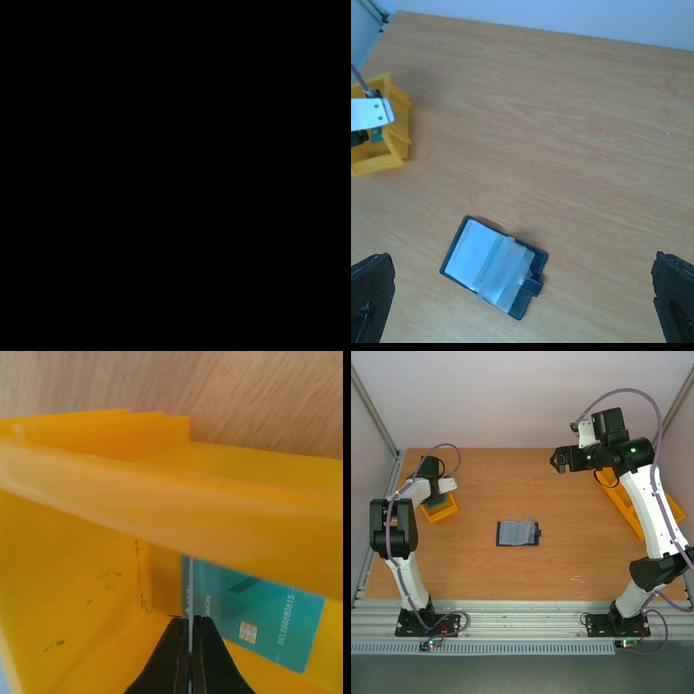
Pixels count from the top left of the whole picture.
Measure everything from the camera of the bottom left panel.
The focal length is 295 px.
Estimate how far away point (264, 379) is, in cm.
9.9
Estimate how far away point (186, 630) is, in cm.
8.2
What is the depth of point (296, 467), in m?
0.082
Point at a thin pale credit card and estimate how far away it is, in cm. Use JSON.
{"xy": [190, 581], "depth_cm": 14.1}
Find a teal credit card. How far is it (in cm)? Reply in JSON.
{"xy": [267, 620], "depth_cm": 12.8}
